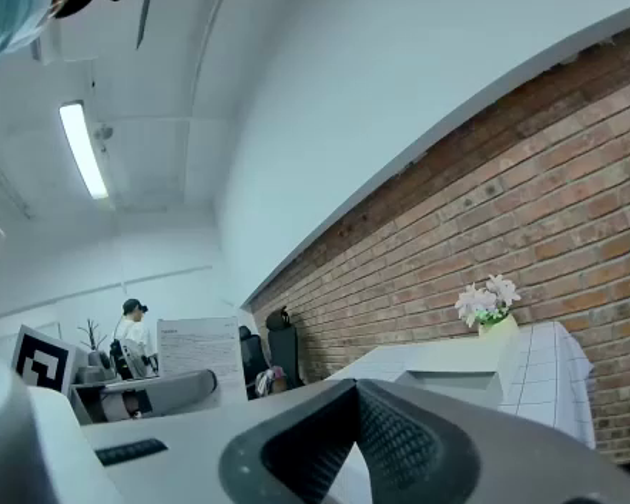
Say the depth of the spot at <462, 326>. Somewhere near 64.2 centimeters.
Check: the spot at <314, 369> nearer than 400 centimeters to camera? Yes
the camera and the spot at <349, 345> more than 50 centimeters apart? Yes
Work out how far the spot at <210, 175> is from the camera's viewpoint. Depth: 298.4 centimeters.
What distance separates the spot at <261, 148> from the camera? Maybe 160.1 centimeters.
